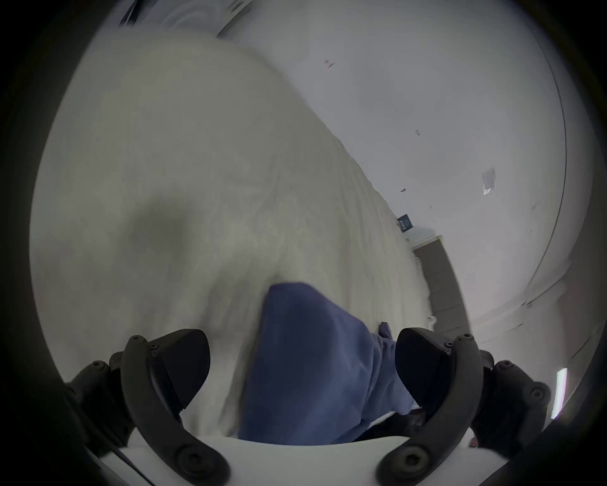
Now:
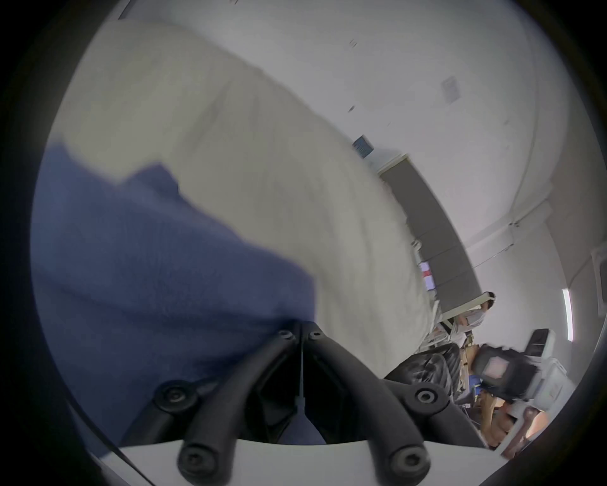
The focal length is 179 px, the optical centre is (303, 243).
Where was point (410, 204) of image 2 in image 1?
[433, 283]
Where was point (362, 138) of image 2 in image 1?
[406, 216]
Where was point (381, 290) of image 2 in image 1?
hidden
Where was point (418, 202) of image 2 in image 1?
[440, 282]
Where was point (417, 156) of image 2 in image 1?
[448, 239]
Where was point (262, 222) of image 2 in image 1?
[378, 313]
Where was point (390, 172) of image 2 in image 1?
[422, 249]
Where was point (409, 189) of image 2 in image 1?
[435, 268]
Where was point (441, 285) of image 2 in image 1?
hidden
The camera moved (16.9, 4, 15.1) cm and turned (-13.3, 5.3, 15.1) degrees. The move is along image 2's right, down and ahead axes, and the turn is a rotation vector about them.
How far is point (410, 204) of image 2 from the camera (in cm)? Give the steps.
In image 1: (433, 283)
Lens distortion: too large to triangulate
Estimated depth: about 107.1 cm
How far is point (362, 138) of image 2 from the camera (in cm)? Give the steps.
In image 1: (406, 216)
Lens distortion: too large to triangulate
Estimated depth: about 111.9 cm
